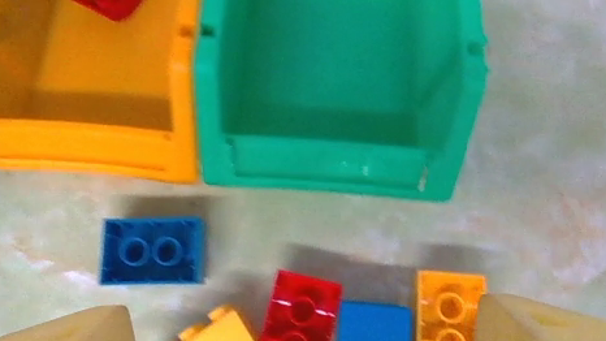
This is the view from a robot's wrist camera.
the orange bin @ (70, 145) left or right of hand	left
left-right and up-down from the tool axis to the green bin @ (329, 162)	right 0.01 metres, down 0.04 metres
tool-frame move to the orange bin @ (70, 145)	left 0.11 metres, down 0.04 metres, forward 0.15 metres
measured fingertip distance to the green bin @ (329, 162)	0.15 metres
